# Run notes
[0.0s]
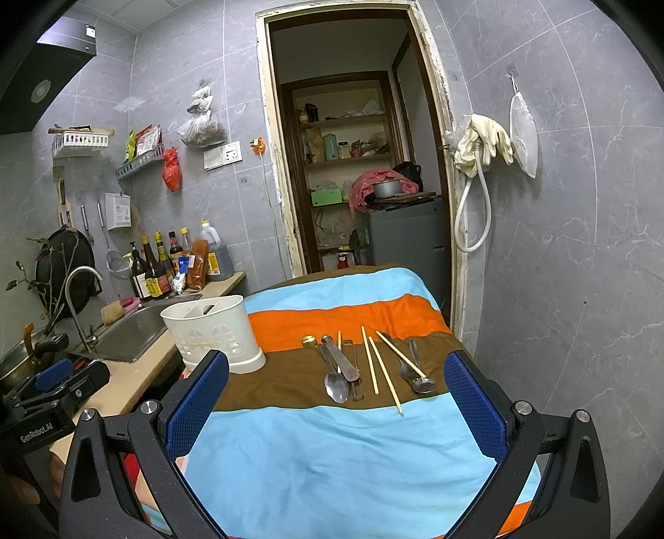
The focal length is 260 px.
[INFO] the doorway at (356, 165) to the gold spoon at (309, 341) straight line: 204cm
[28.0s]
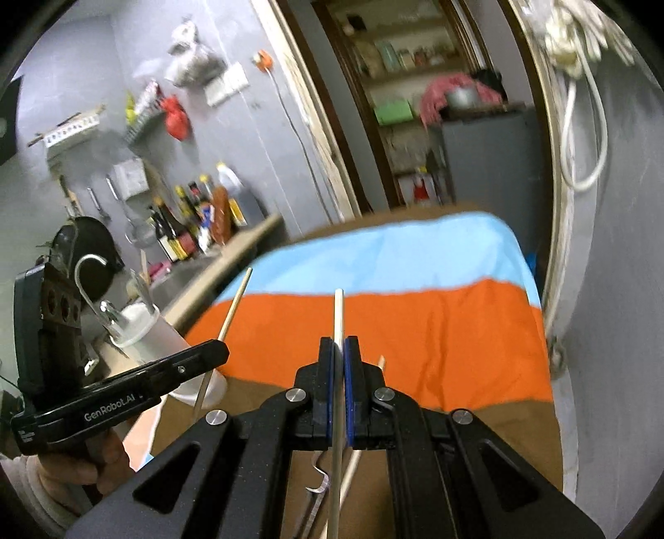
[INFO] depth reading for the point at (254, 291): 42cm
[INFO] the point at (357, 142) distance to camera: 171cm
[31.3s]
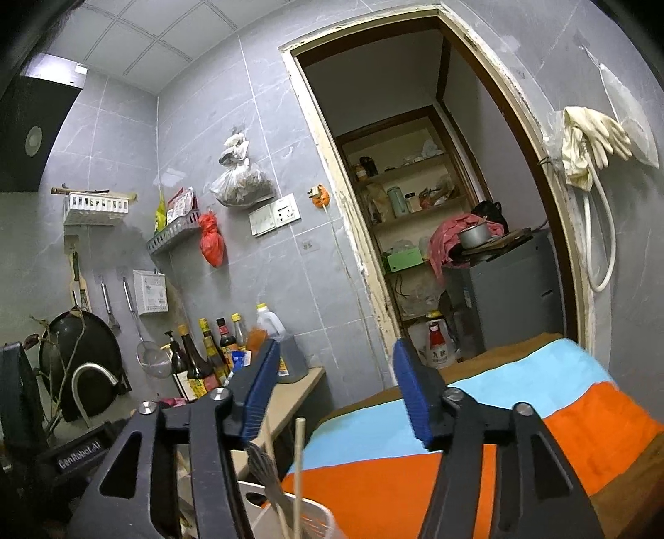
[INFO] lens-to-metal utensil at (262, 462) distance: 15cm
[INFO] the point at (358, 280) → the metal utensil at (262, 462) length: 62cm
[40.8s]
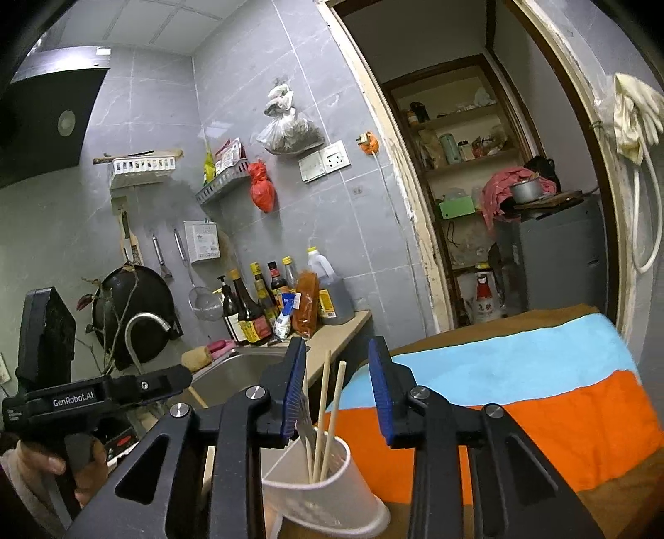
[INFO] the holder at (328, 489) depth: 13cm
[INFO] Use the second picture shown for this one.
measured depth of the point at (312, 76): 59cm
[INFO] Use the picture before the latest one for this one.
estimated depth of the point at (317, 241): 76cm
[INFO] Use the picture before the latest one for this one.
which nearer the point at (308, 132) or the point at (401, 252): the point at (308, 132)
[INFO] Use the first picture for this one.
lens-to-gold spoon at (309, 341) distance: 47cm
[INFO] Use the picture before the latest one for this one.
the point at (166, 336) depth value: 79cm
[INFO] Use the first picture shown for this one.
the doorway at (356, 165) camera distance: 214cm
